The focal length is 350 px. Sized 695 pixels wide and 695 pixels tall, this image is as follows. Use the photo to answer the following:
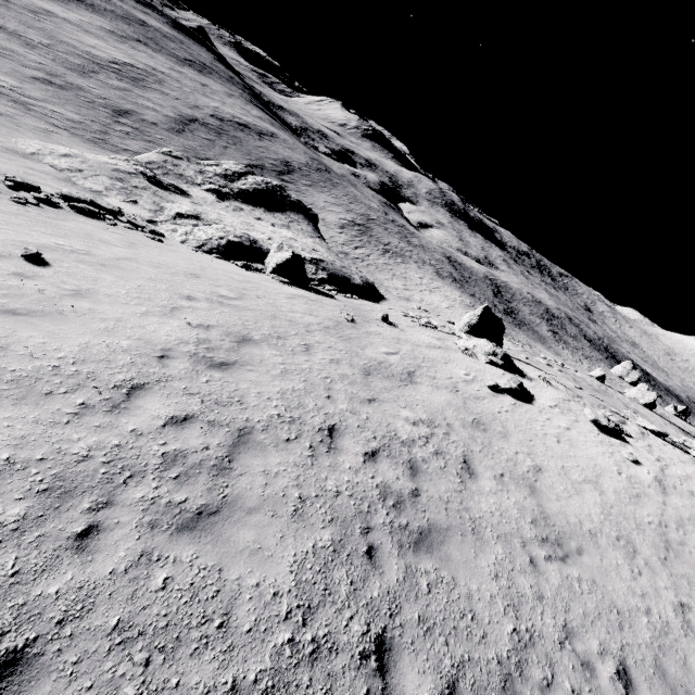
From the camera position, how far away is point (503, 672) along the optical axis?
5309 millimetres

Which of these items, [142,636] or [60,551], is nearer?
[142,636]

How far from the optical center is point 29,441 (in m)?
4.86

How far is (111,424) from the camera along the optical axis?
5676mm

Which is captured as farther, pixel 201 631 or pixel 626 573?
pixel 626 573

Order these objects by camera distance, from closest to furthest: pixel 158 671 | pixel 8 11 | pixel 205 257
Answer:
pixel 158 671, pixel 205 257, pixel 8 11

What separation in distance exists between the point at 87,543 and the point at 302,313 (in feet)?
36.8

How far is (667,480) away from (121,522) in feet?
56.1

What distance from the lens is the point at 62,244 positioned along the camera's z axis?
10961 millimetres

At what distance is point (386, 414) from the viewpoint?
9.90 metres

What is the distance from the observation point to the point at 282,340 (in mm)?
11297

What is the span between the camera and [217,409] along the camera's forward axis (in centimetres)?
707

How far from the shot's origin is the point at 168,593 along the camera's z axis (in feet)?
13.7

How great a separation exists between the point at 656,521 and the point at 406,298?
3300 centimetres

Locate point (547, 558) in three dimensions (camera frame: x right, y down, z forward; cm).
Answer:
(450, 475, 781)

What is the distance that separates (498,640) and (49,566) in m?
6.53

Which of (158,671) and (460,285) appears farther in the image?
(460,285)

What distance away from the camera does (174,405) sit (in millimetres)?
6629

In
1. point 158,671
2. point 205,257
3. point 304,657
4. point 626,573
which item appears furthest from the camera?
point 205,257

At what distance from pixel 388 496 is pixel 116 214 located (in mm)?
20710

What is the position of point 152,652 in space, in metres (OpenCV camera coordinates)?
(-2.08, 3.25, 3.71)

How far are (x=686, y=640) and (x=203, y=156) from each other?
63.6 m

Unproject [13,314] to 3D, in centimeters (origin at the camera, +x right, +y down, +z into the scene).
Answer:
(-662, -66, 689)
